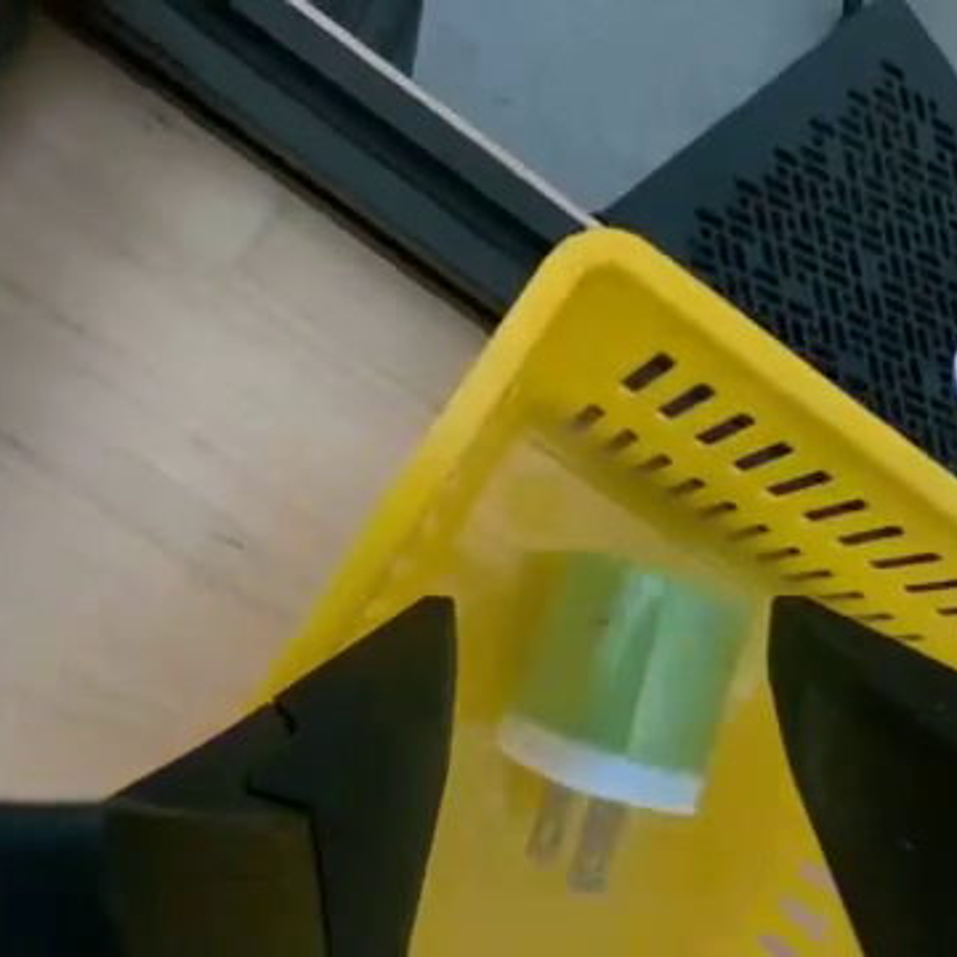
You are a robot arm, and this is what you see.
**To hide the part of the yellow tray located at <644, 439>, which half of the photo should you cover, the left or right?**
right

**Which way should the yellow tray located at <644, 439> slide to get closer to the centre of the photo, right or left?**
left

